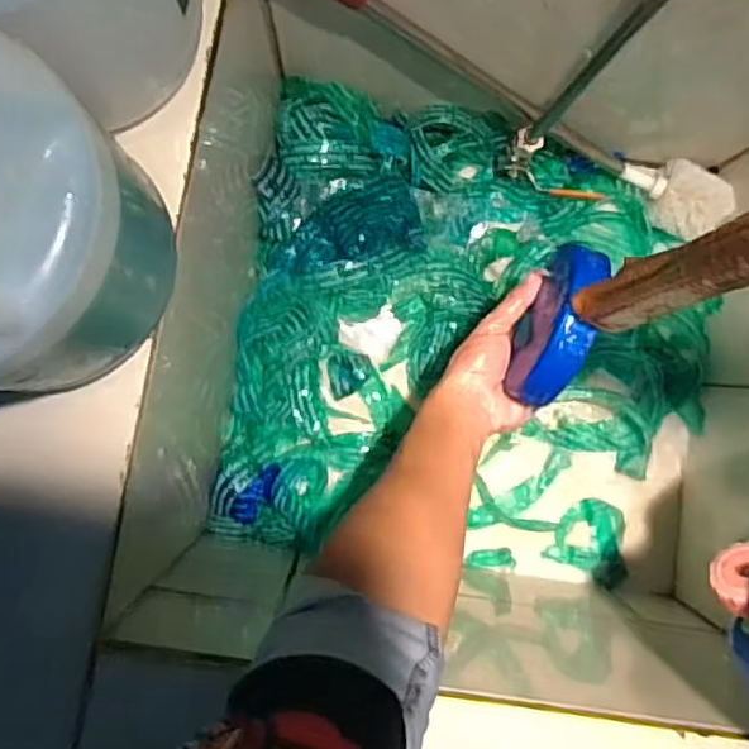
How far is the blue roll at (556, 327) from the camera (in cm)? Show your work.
Edges: (597, 251), (521, 404)
True size: about 12.4 cm
Apparent size = sqrt((597 - 521)^2 + (404 - 251)^2) = 171 px
Focal length: about 760 px
Depth = focal length * true size / apparent size = 760 * 12.4 / 171 = 55.1 cm
